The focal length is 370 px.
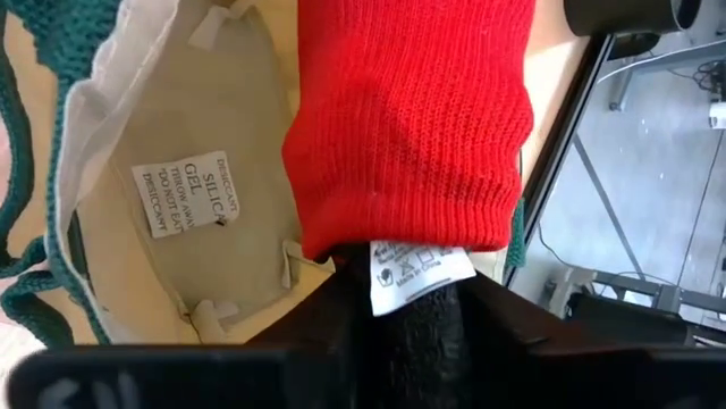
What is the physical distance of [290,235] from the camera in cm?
22.9

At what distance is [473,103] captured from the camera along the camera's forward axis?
0.270 ft

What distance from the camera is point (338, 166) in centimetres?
8.5

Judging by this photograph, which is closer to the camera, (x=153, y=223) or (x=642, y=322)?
(x=153, y=223)

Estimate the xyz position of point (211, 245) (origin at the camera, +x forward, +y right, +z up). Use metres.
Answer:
(0.201, -0.085, -0.022)

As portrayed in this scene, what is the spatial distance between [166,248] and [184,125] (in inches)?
2.52

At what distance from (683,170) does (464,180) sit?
4.87m

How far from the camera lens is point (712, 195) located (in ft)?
14.33

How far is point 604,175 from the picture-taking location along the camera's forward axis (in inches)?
101.07

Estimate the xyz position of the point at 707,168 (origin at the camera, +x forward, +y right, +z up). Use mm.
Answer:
(4241, 4017, 443)

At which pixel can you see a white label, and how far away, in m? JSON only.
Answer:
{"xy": [420, 273], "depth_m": 0.078}

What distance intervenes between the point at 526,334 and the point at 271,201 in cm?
18.1

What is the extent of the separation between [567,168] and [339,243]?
251.2 cm

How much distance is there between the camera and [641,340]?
178.1cm

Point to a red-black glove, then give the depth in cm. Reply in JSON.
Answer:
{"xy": [410, 114], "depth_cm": 7.9}

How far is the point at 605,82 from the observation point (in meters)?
2.44

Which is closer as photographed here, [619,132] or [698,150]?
[619,132]

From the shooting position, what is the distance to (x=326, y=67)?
92 millimetres

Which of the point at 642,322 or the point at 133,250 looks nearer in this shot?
the point at 133,250
